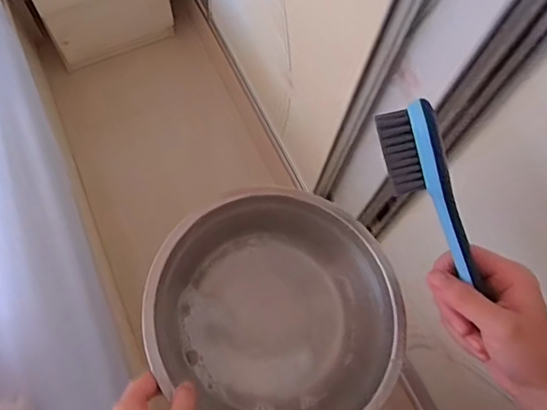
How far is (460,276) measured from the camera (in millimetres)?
375

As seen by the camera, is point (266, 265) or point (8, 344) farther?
point (8, 344)

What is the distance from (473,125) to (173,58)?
134.6 cm

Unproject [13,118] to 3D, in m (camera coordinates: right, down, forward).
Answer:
(-0.534, -0.177, 0.933)

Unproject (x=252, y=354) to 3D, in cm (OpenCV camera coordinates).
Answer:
(-2.3, 14.3, 48.9)

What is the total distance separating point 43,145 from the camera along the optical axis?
3.097 ft

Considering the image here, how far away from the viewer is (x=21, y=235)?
84.7 cm

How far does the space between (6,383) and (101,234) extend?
2.640 feet

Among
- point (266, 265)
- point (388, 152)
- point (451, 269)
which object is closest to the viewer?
point (388, 152)

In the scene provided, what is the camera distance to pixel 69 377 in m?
0.778

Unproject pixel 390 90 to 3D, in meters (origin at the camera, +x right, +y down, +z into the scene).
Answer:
(0.190, -0.196, 0.827)

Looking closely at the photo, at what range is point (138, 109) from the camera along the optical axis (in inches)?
66.73

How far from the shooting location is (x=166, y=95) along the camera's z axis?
1717mm

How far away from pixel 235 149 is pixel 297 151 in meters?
0.498

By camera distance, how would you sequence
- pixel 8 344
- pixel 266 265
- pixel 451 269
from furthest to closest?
pixel 8 344 > pixel 266 265 > pixel 451 269

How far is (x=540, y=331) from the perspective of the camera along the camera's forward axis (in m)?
0.363

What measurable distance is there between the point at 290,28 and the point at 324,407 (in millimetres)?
765

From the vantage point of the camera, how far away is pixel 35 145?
930mm

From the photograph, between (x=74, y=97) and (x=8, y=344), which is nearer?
(x=8, y=344)

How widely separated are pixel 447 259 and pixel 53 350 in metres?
0.662

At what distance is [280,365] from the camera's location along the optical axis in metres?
0.487

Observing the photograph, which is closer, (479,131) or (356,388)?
(356,388)

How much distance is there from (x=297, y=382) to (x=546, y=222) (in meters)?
0.334
